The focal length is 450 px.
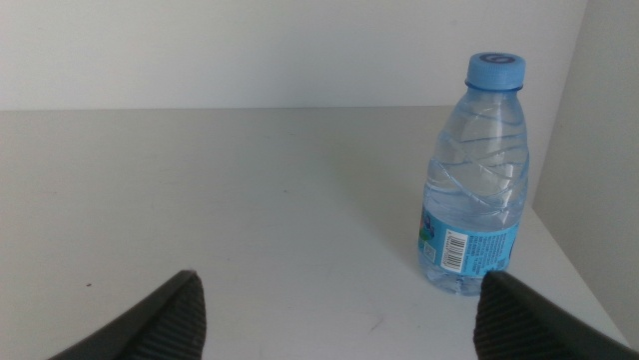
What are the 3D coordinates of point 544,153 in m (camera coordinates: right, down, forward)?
(0.340, -0.043, 0.665)

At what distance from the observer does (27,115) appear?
0.643 meters

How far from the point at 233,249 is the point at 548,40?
1.595ft

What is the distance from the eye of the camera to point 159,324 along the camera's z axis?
9.0 centimetres

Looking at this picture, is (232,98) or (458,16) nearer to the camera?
(458,16)

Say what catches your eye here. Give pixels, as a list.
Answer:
- upright water bottle (477,180)

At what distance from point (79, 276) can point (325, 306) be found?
0.192m

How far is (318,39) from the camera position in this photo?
580 mm

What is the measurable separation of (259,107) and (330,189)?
226mm

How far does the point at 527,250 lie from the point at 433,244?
114 millimetres

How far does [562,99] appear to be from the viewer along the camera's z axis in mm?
614

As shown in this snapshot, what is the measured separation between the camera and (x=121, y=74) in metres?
0.596

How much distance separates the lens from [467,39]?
1.911 ft

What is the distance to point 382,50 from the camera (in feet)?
1.932

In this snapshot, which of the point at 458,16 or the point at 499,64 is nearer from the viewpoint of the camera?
the point at 499,64

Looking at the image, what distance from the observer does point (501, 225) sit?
28.3cm

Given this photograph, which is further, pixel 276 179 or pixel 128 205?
pixel 276 179

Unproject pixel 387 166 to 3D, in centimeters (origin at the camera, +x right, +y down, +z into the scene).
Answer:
(8.2, -1.8, 49.2)
